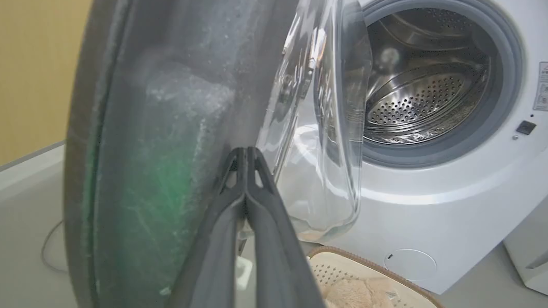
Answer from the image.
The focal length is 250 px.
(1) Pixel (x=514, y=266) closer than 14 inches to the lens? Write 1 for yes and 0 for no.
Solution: 0
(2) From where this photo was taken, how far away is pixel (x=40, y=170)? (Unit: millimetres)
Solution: 708 millimetres
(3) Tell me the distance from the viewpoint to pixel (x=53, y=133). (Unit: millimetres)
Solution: 711 millimetres
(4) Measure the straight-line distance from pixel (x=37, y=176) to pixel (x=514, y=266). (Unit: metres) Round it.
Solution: 1.53 metres
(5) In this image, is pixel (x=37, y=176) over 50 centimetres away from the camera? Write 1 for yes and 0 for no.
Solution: 1
